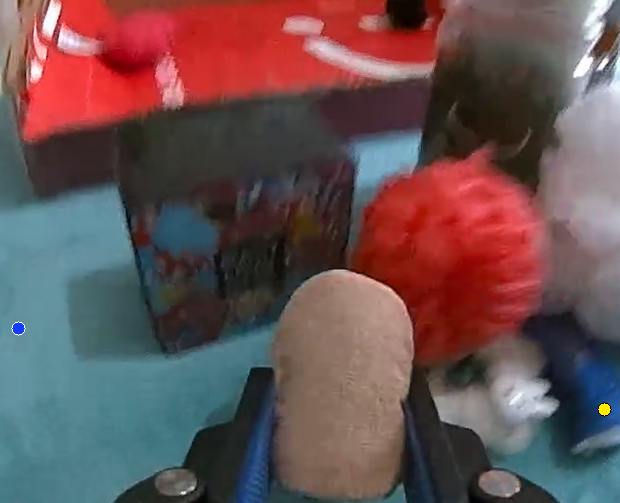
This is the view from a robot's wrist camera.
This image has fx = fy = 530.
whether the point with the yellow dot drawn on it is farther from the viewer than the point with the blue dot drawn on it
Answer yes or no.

no

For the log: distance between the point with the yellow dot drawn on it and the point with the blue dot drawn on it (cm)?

Measured in 3D, the distance from the point with the yellow dot drawn on it to the point with the blue dot drawn on it is 20.7 cm.

